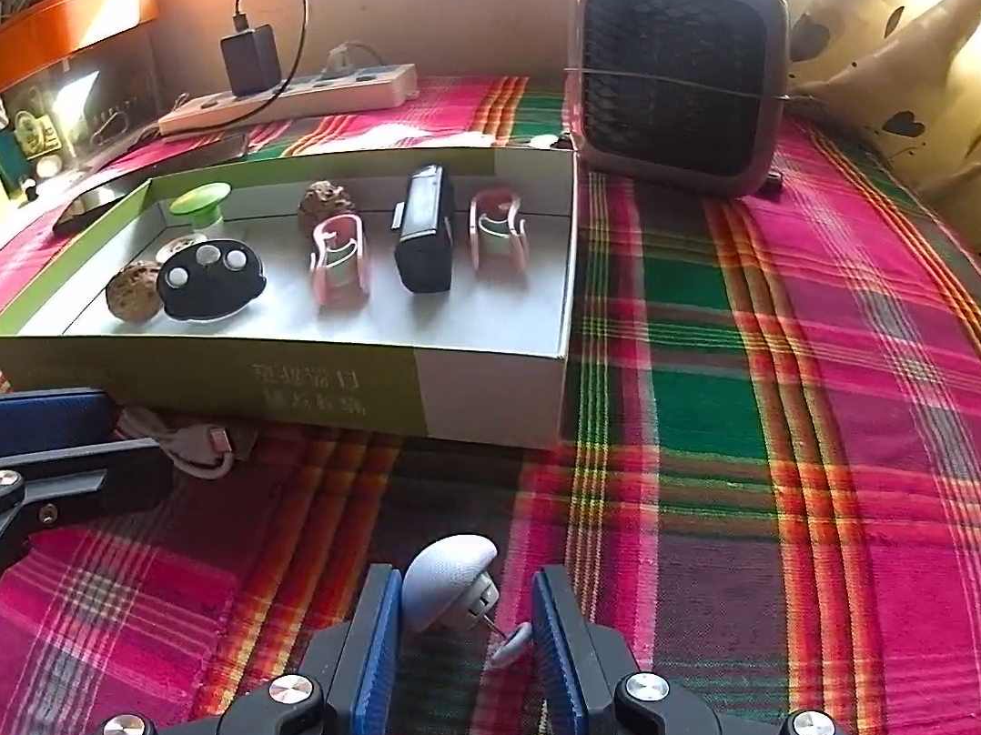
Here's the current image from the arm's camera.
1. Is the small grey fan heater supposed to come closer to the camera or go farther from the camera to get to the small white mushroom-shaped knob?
Closer
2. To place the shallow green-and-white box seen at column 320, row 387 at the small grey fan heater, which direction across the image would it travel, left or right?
Right
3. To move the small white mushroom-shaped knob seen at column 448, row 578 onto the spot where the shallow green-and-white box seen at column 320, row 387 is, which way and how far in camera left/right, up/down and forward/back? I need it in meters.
0.037 m left, 0.042 m up and 0.046 m forward
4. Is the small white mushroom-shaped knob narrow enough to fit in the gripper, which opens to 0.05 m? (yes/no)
Yes
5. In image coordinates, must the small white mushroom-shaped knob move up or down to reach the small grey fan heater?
Up
